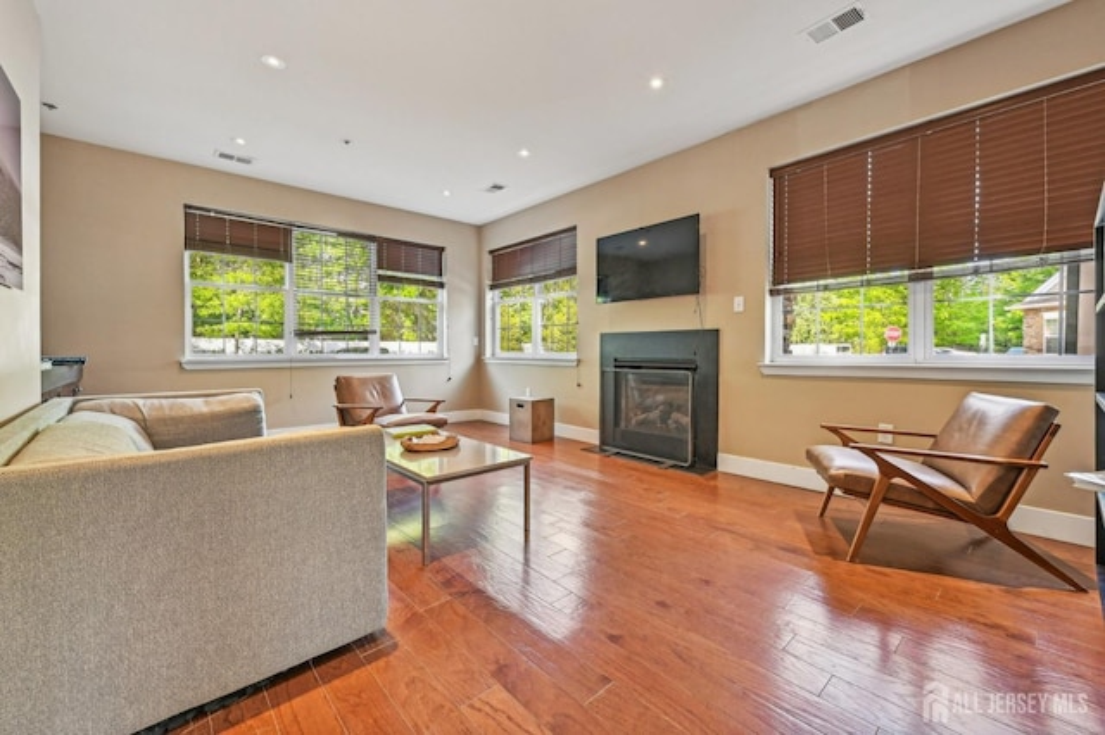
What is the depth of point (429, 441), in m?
2.79
